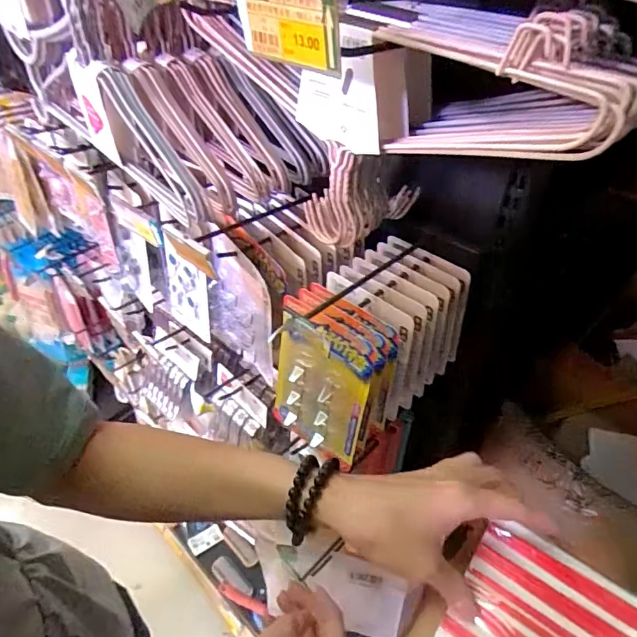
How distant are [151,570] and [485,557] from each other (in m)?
1.205

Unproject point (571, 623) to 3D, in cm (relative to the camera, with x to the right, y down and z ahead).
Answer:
(17.5, 21.1, 33.0)

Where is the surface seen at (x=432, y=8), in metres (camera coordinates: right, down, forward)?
(0.095, -0.258, 0.382)

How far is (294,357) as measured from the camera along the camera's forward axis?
0.511 meters

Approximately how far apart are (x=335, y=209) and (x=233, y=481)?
276 millimetres

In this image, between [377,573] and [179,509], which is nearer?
[179,509]

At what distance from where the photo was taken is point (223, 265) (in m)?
0.598

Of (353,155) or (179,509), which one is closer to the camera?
(179,509)

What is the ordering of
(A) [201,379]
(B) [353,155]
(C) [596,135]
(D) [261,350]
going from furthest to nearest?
1. (A) [201,379]
2. (D) [261,350]
3. (B) [353,155]
4. (C) [596,135]

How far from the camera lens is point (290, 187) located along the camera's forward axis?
1.915 ft

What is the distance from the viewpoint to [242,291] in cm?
59.1

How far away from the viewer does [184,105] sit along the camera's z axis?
1.770 feet

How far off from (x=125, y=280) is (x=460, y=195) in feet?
1.780

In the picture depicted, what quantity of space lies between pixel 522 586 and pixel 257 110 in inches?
21.70

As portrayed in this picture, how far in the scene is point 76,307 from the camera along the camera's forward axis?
4.389ft

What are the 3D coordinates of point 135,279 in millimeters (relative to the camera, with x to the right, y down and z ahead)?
(-292, -64, 769)

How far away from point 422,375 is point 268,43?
1.394 ft

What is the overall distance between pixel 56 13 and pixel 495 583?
2.717 ft

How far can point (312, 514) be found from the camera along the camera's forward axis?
0.328 meters

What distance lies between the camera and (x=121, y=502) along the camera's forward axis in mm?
380

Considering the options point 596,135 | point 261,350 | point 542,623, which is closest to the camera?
point 596,135

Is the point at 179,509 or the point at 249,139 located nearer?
the point at 179,509

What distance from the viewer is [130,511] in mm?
387
